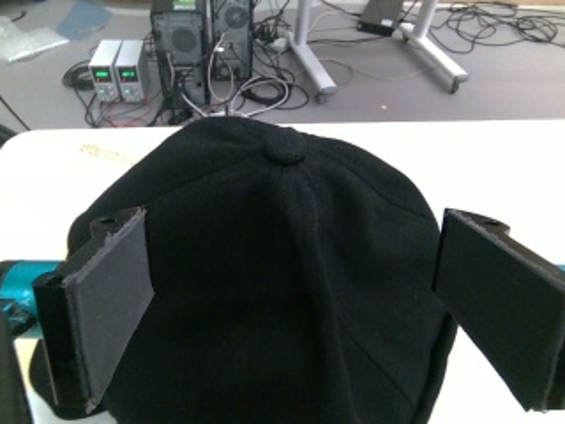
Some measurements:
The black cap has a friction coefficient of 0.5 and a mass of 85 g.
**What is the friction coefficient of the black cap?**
The black cap's friction coefficient is 0.5.

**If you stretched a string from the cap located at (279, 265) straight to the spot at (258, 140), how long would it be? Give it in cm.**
4.7

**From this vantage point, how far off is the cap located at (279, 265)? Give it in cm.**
13.5

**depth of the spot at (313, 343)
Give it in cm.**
13.0

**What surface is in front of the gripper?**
It is a white tabletop.

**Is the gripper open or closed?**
The gripper is open, with its two jaws wide apart.

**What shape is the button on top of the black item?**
Round

